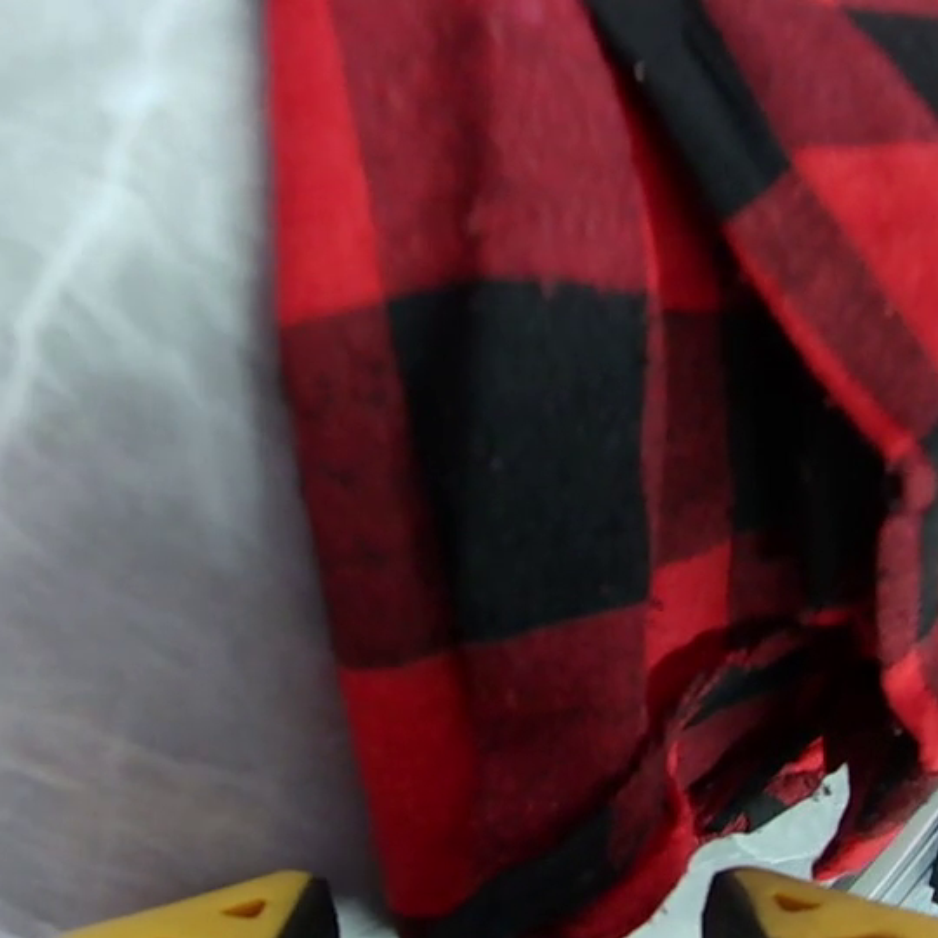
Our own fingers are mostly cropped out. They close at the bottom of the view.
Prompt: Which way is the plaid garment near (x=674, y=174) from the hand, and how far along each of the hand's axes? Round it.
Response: 2cm right, 9cm up, 5cm forward

